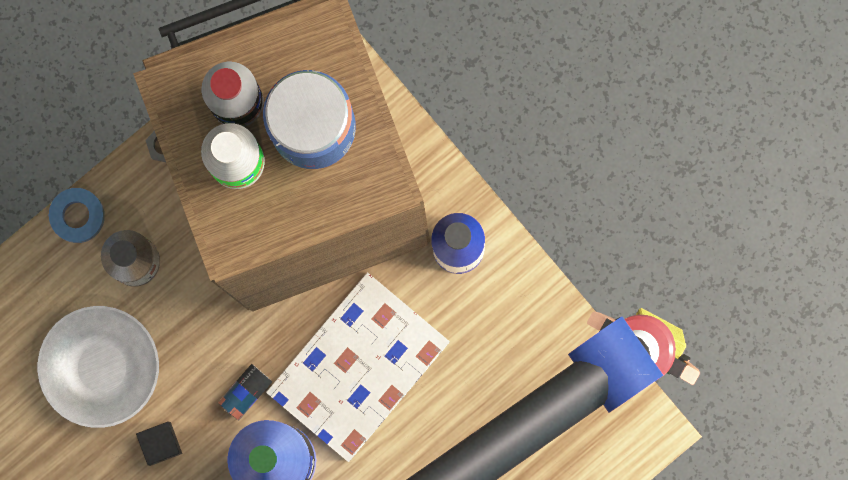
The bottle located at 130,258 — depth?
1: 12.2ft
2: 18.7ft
1

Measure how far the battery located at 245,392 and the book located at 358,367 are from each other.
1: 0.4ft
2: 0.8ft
1

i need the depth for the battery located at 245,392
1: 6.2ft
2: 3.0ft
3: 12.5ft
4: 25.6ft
3

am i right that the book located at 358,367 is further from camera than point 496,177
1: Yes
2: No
2

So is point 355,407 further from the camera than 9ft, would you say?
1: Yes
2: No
1

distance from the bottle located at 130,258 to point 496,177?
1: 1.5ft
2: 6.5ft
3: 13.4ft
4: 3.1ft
4

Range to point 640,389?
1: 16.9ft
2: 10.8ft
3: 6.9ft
2

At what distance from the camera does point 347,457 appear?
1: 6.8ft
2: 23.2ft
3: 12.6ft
3

